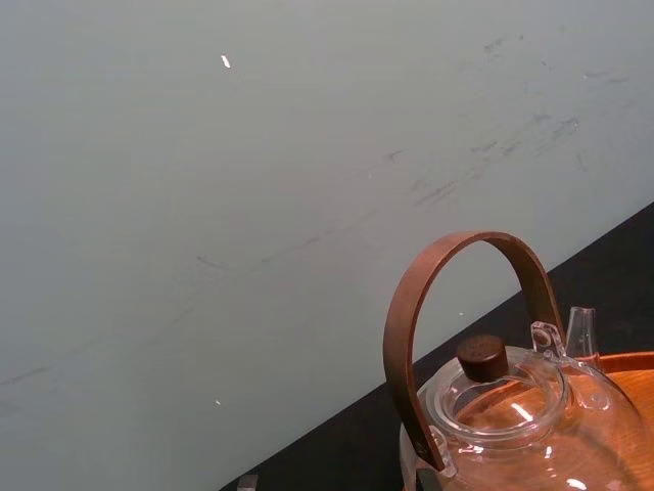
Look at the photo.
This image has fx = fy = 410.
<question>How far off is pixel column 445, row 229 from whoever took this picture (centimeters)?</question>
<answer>44.9</answer>
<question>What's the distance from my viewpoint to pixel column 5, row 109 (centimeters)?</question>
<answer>32.1</answer>
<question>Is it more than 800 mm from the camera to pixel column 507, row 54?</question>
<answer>no</answer>
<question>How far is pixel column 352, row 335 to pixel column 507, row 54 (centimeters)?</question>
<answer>34.9</answer>
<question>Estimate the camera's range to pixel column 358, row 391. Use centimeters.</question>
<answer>44.1</answer>
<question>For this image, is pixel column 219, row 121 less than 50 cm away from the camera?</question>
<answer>yes</answer>
